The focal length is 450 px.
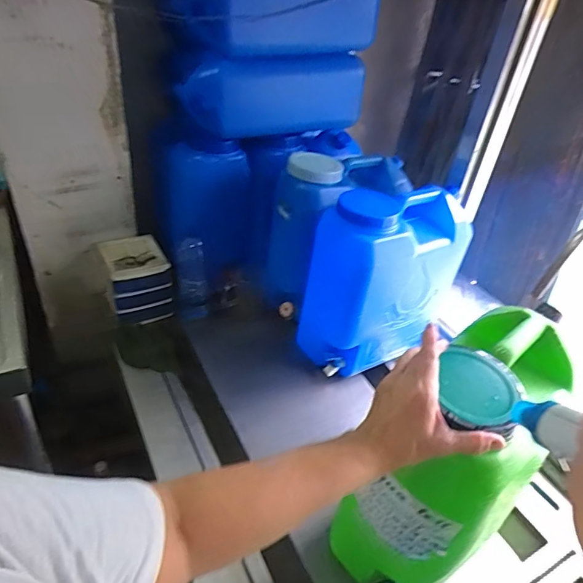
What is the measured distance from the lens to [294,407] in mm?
1027

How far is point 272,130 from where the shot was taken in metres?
1.064

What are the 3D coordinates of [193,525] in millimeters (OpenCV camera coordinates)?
(-78, 187, 361)

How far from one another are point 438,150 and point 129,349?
1.282 meters

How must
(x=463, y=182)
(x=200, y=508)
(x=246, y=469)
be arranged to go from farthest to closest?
(x=463, y=182), (x=246, y=469), (x=200, y=508)

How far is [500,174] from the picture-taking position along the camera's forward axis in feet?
4.500

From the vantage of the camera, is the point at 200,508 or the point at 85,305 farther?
the point at 85,305

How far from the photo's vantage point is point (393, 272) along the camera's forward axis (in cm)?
90.0

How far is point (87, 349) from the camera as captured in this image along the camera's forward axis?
1.159 m

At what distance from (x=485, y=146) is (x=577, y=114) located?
1.424ft

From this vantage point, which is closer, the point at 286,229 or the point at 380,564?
the point at 380,564

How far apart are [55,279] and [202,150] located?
494mm

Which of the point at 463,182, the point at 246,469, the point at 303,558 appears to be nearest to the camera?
the point at 246,469

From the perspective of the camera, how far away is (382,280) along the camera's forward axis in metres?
0.893

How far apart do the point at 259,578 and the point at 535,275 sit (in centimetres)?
114.4

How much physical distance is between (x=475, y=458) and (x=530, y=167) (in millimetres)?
1109

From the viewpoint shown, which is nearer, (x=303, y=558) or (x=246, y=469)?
(x=246, y=469)

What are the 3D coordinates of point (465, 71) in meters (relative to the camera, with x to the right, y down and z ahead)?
(0.581, -0.737, 1.509)

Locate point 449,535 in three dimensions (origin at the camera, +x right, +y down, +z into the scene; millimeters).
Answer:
(182, 281, 520)

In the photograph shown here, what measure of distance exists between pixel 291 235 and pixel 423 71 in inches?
37.70

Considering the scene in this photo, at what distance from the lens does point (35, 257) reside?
3.560ft

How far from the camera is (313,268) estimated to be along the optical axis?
1.027 meters

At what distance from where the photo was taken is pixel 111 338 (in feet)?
3.768
